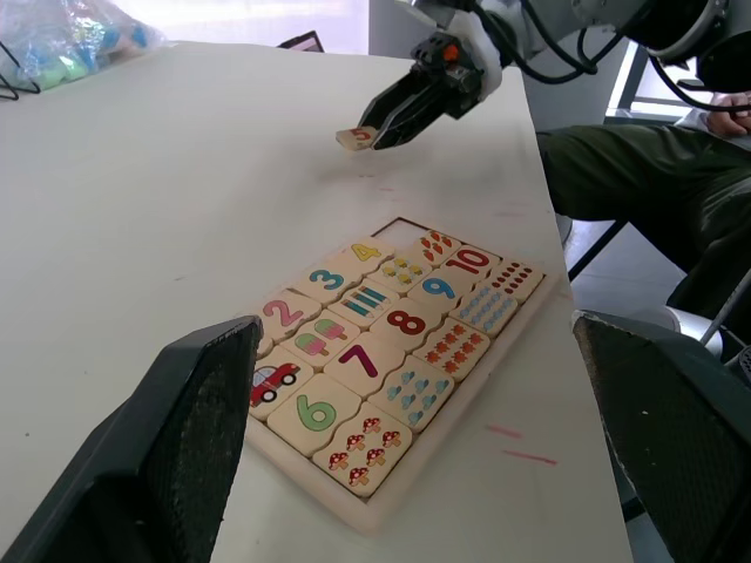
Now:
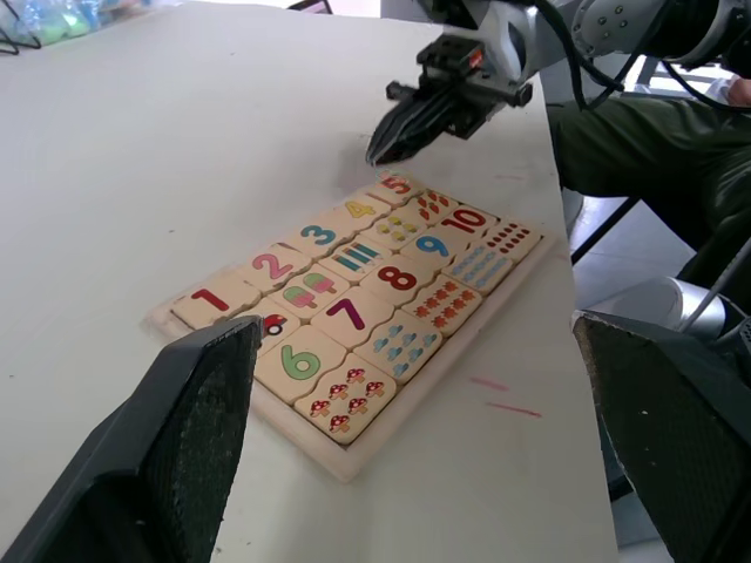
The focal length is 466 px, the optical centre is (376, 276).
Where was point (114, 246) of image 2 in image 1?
[122, 296]
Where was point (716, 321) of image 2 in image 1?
[715, 349]
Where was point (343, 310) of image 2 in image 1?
[355, 357]
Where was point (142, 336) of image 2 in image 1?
hidden
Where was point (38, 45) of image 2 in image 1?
[37, 90]
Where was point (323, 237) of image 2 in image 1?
[331, 282]
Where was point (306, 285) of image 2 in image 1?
[317, 332]
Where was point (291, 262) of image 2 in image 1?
[301, 308]
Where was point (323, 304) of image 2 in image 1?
[335, 351]
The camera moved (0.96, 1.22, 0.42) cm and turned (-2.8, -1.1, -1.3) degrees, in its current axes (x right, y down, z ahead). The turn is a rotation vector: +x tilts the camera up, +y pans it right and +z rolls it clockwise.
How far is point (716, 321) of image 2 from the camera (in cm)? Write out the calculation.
Same point in image 1: (715, 349)
Lens distortion: small
With the camera's turn undone = (715, 349) rotated by (2.8, 1.1, 1.3) degrees = (725, 335)
Shift in y = 335 - 321 = 14 px
Pixels from centre = 335 - 276 = 59 px
Depth = (focal length * move down - pixels from centre * move ahead) / shift = (466 * 1.22 - 59 * 0.42) / 14 = (568.52 - 24.78) / 14 = 543.74 / 14 = 38.8 cm
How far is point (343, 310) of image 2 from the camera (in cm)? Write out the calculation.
Same point in image 1: (355, 357)
Lens distortion: small
With the camera's turn undone = (355, 357) rotated by (2.8, 1.1, 1.3) degrees = (363, 333)
Shift in y = 333 - 310 = 23 px
Pixels from centre = 333 - 276 = 57 px
Depth = (focal length * move down - pixels from centre * move ahead) / shift = (466 * 1.22 - 57 * 0.42) / 23 = (568.52 - 23.94) / 23 = 544.58 / 23 = 23.7 cm
